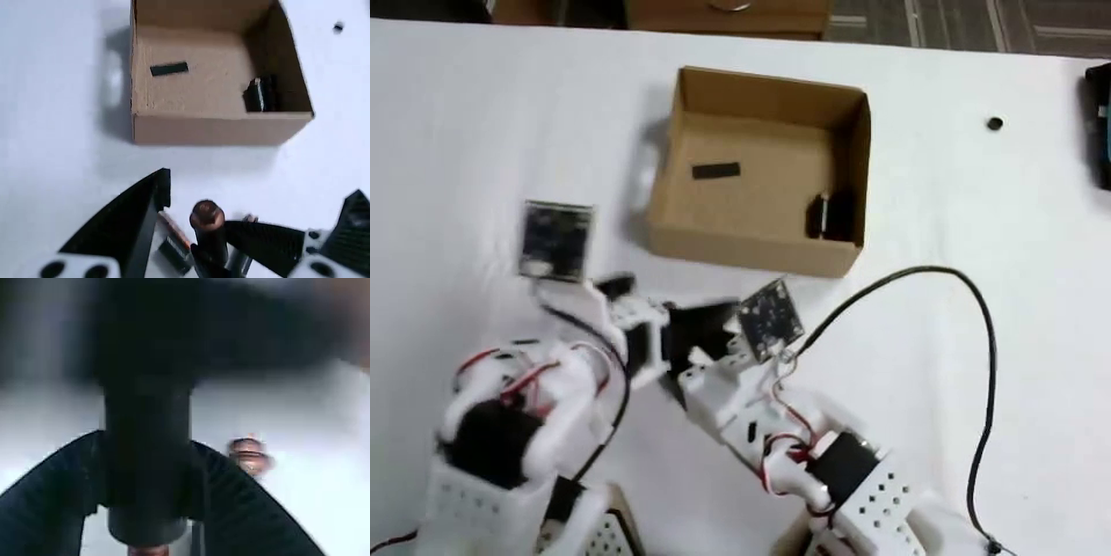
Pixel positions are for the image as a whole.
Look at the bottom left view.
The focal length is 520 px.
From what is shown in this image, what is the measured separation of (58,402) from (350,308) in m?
0.147

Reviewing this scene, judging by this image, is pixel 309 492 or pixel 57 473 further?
pixel 309 492

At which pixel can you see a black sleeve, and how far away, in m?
[144, 492], 0.129 m

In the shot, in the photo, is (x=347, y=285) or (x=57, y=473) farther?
(x=347, y=285)

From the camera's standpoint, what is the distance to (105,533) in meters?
0.223

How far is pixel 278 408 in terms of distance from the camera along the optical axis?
238 mm

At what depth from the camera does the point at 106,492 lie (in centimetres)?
13.3

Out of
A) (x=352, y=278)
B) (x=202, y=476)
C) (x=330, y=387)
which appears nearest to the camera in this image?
(x=202, y=476)

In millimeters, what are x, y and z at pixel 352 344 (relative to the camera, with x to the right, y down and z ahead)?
(74, -32, 233)

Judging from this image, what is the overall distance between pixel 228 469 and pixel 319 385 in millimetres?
126

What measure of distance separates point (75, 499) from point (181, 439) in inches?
1.19

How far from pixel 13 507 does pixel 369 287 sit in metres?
0.154

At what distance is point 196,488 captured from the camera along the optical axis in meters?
0.130

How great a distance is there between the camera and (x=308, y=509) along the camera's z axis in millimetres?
211

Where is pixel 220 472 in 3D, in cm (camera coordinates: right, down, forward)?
(0.8, 1.3, 12.6)

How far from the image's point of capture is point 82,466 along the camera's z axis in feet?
0.404

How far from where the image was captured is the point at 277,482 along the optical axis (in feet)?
0.720

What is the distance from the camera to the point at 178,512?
13.5 centimetres
